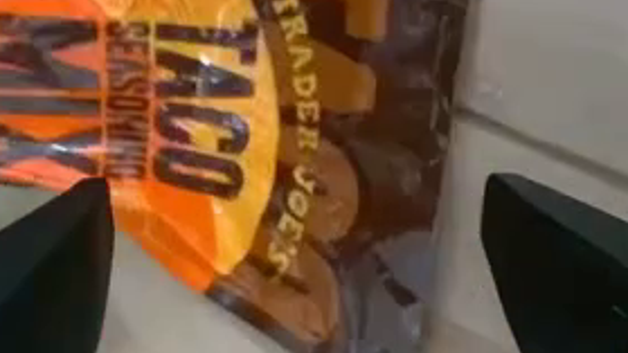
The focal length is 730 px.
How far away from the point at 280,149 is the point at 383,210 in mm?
21

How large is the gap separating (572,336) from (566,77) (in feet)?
0.116

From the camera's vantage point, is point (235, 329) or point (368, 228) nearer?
point (368, 228)

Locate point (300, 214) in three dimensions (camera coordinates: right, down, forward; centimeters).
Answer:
(-0.3, 0.6, 13.2)

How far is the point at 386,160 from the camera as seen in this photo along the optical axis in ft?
0.400

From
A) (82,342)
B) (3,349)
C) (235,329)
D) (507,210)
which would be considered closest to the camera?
(3,349)

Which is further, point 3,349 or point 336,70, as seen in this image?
point 336,70

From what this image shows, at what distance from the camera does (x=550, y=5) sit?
0.344 feet

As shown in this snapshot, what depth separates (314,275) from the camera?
0.134m

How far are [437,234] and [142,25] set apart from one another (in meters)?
0.063

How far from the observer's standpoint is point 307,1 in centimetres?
12.0

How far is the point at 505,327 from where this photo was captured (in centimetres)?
12.0

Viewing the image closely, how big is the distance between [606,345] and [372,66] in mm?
53

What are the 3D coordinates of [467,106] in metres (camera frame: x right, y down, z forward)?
(0.023, -0.011, 0.115)

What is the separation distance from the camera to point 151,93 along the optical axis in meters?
0.134

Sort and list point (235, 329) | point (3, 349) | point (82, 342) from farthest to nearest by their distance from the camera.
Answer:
point (235, 329), point (82, 342), point (3, 349)

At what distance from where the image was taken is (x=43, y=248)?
0.080 metres

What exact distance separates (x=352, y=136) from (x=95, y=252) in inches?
1.90

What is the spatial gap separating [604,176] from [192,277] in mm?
77

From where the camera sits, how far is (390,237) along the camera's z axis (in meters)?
0.125

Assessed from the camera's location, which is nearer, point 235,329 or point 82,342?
point 82,342

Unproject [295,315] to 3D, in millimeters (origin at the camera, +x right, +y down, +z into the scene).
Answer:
(-4, 25, 139)

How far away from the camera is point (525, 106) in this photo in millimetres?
110
